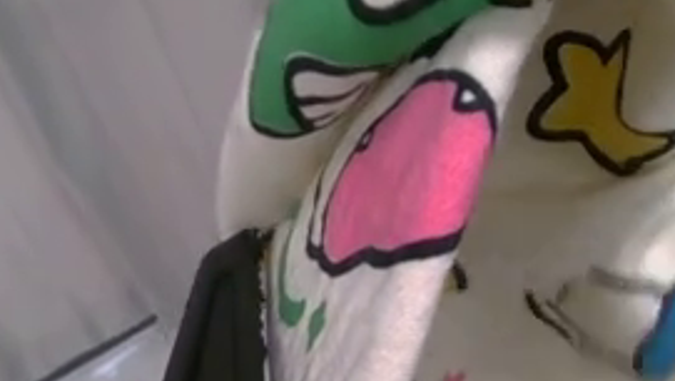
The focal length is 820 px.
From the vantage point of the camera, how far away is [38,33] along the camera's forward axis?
1323 millimetres

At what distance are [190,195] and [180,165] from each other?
0.244 ft

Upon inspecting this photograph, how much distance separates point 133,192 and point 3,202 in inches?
9.97

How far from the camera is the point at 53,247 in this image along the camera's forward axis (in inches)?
59.76

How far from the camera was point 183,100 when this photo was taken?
153.8 cm

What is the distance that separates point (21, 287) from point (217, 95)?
0.542 metres

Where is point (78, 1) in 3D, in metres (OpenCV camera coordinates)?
(-0.433, -0.317, 1.337)

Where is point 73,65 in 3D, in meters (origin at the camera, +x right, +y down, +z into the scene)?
(-0.460, -0.219, 1.383)

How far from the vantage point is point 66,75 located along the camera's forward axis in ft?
4.535

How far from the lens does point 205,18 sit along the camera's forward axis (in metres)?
1.481

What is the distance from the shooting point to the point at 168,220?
1.639 metres

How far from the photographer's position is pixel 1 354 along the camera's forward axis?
1.546 metres

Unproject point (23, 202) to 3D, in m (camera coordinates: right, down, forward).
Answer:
(-0.584, 0.020, 1.444)

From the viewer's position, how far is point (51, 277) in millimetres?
1547

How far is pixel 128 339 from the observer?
5.508 feet
